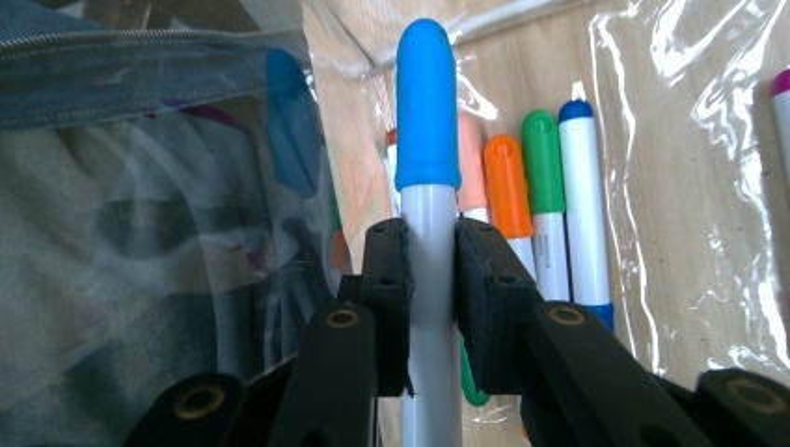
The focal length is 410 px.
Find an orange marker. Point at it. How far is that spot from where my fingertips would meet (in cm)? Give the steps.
Where the fingertips would meet: at (426, 247), depth: about 11.2 cm
Orange marker: at (505, 181), depth: about 18.1 cm
Forward = object depth - fingertip depth = 18.1 - 11.2 = 6.9 cm
Right of the fingertips: about 4.1 cm
Down from the fingertips: about -2.5 cm
Distance = sqrt(forward^2 + right^2 + down^2) = sqrt(6.9^2 + 4.1^2 + (-2.5)^2) = 8.4 cm
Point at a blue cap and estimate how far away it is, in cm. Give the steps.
Location: (425, 60)
Edge pixels: (397, 104), (455, 104)
Size in pixels = 455 - 397 = 58 px
Physical size: about 1.7 cm
Distance = focal length * physical size / size in pixels = 410 * 1.7 / 58 = 12.0 cm
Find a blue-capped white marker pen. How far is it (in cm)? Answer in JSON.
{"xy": [429, 172], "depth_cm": 11.1}
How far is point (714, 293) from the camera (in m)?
0.17
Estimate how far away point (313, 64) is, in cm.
23.0
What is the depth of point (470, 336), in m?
0.09
